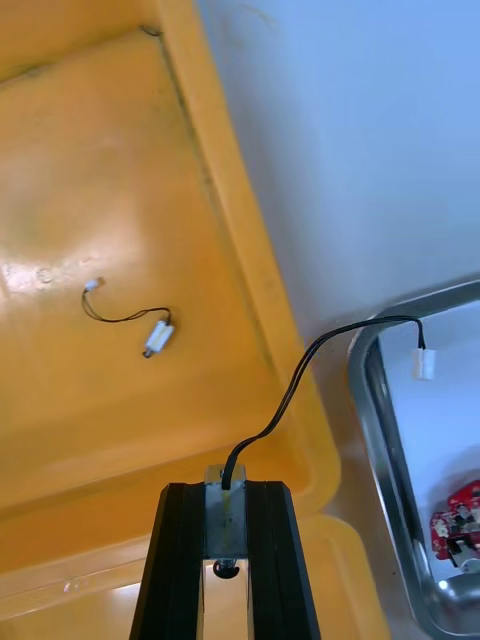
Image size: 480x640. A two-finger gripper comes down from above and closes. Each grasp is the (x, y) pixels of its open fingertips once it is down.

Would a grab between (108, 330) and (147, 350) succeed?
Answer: No

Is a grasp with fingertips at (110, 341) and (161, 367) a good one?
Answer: No

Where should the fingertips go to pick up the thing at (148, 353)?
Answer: [[137, 328], [180, 351]]

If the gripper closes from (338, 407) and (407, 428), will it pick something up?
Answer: No

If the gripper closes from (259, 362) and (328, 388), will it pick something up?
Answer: Yes

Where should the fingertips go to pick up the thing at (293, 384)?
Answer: [[266, 372], [315, 392]]

